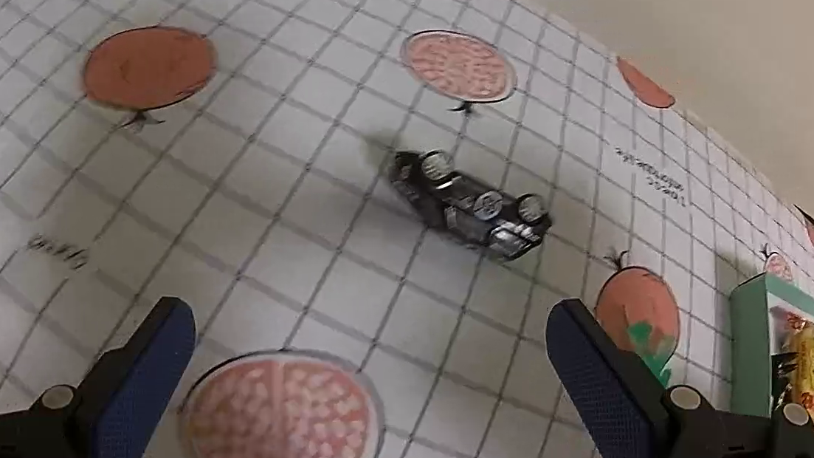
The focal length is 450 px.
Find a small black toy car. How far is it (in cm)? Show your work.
Pixel: (453, 201)
Edges: (391, 167), (542, 238)
Size in pixels = sqrt((542 - 391)**2 + (238 - 167)**2) = 167 px
Actual size ~ 7.0 cm
Distance from the camera = focal length * actual size / size in pixels = 450 * 7.0 / 167 = 18.9 cm
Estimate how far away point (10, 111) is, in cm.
17.5
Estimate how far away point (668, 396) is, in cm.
6.5
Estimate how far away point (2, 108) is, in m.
0.17
